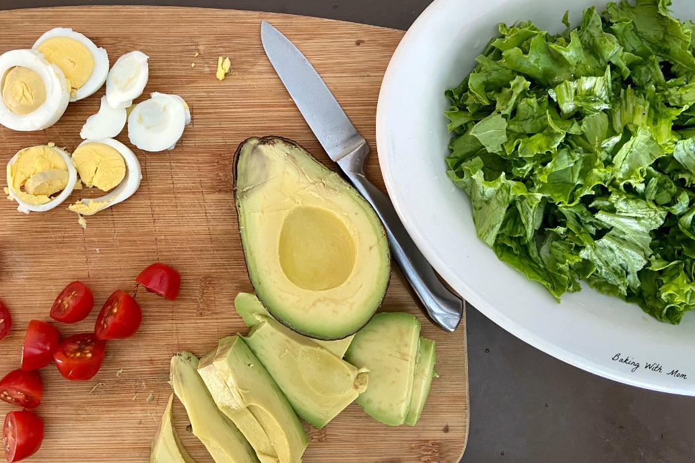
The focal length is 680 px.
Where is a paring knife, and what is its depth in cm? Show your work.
Pixel: (353, 169)
Endpoints: (265, 21), (454, 329)
Apparent size = √((454 - 265)² + (329 - 21)²) = 361 px
Physical size ≈ 18.7 cm
Depth = focal length · physical size / apparent size = 680 · 18.7 / 361 = 35.2 cm
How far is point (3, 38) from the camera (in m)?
0.36
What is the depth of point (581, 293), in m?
0.31
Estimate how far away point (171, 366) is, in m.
0.35
